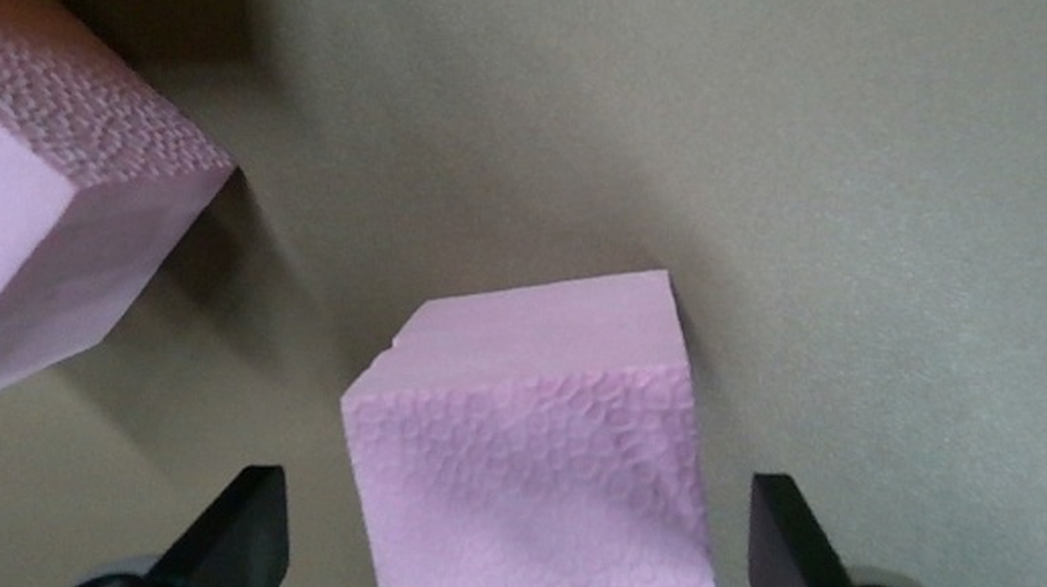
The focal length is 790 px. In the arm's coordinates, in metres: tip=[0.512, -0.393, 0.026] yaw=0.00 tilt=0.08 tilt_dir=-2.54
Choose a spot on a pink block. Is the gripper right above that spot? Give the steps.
Pink block: at (525, 445)
Going straight down, the gripper lands at: (520, 513)
Gap right in the image: about 0.006 m
Gap up in the image: about 0.029 m
Image right, in the arm's axes = (cos(yaw), sin(yaw)) = (cos(0.00), sin(0.00)) = (1.000, 0.000)
Image up, in the arm's axes = (-sin(yaw), cos(yaw)) = (0.000, 1.000)
Move = gap right * image right + gap up * image up = 0.006 * (1.000, 0.000) + 0.029 * (0.000, 1.000) = (0.006, 0.029) m
New position = tip + move = (0.512, -0.393) + (0.006, 0.029) = (0.518, -0.364) m
Distance to move = sqrt(0.006^2 + 0.029^2) = 0.030 m
Lined up (within 0.02 m)? 0.030 >= 0.02, so no
